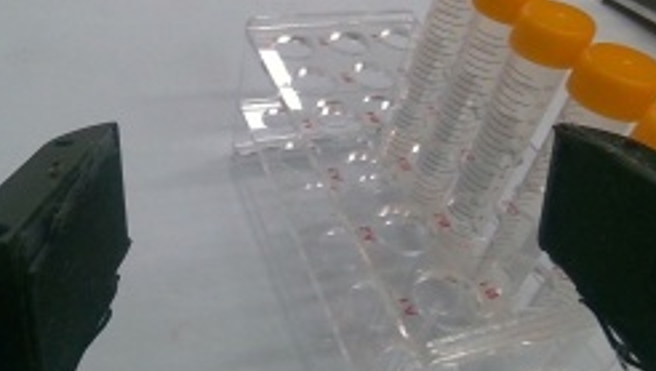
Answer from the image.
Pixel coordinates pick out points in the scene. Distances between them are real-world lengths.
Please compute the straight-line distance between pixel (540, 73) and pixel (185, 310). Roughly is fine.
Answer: about 6 inches
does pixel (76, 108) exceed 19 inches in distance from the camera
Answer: no
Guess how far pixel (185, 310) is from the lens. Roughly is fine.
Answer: about 8 inches
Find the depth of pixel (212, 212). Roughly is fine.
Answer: about 10 inches
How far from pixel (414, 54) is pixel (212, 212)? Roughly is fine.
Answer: about 4 inches
